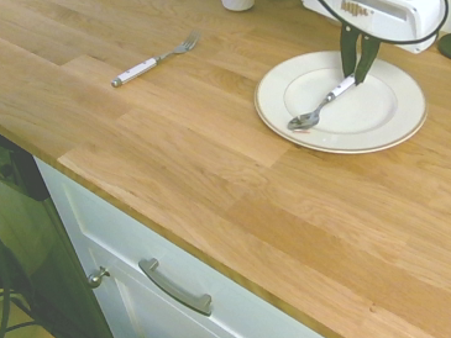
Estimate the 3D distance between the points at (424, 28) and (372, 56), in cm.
11.8
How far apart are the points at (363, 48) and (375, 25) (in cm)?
5.0
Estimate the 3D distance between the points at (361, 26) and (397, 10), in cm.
6.2
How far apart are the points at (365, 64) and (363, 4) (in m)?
0.09
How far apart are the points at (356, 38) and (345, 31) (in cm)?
1.9
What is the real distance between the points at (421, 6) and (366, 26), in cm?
9.1
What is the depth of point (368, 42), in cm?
66.1
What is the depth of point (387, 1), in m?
0.60
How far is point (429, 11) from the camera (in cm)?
57.6
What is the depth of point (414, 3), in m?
0.56
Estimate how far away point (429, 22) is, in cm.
58.4
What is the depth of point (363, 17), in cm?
63.6
